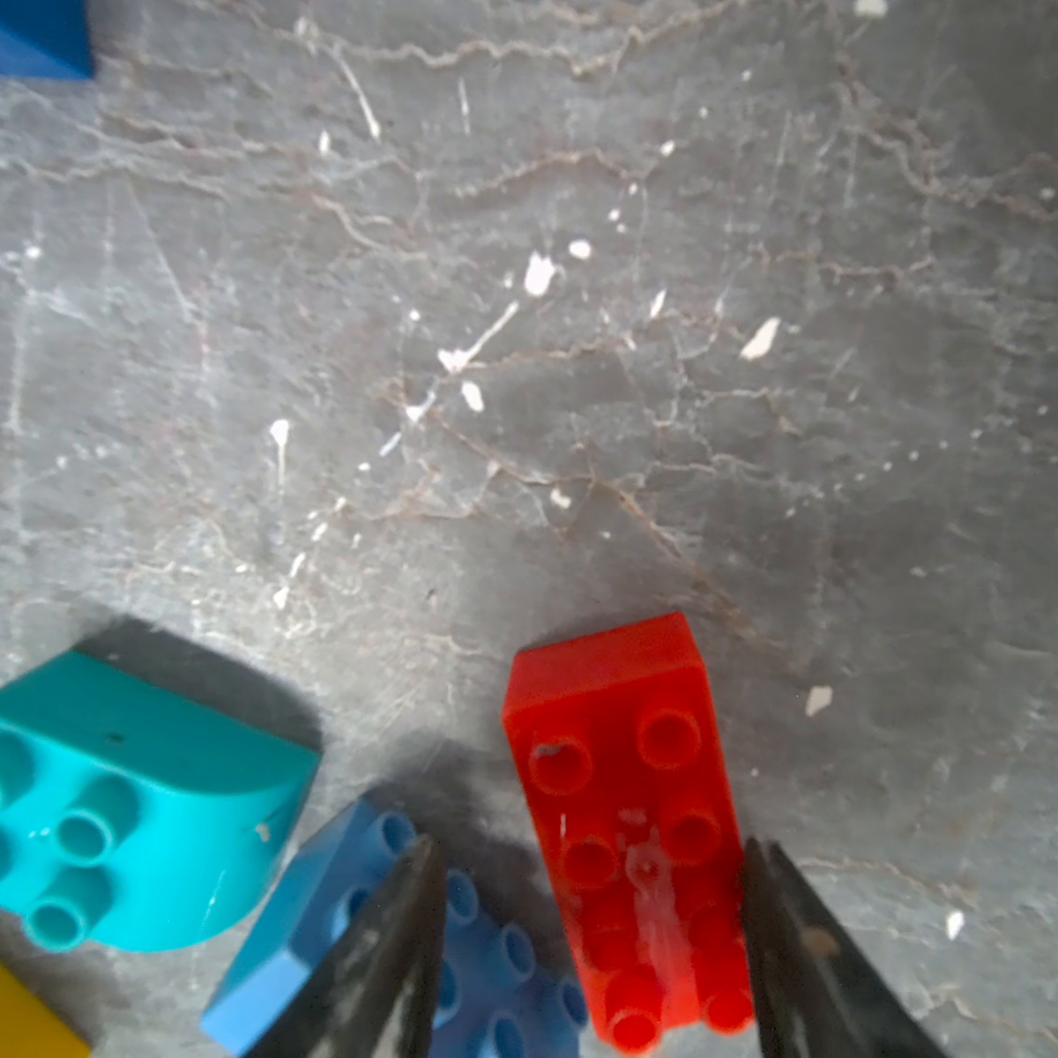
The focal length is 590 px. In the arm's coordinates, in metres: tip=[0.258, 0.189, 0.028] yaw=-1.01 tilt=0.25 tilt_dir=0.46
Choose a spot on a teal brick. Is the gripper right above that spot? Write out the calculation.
Teal brick: at (106, 808)
Where the gripper would land: (603, 868)
Gap right in the picture ~ -0.075 m
Gap up in the picture ~ 0.012 m
Picture right, in the arm's axes = (cos(yaw), sin(yaw)) = (cos(-1.01), sin(-1.01)) = (0.532, -0.847)
Picture up, in the arm's axes = (-sin(yaw), cos(yaw)) = (0.847, 0.532)
Move = gap right * picture right + gap up * picture up = -0.075 * (0.532, -0.847) + 0.012 * (0.847, 0.532) = (-0.030, 0.070) m
New position = tip + move = (0.258, 0.189) + (-0.030, 0.070) = (0.228, 0.259) m
Distance to move = sqrt((-0.030)**2 + 0.070**2) = 0.076 m
Lined up (within 0.02 m)? 0.076 >= 0.02, so no
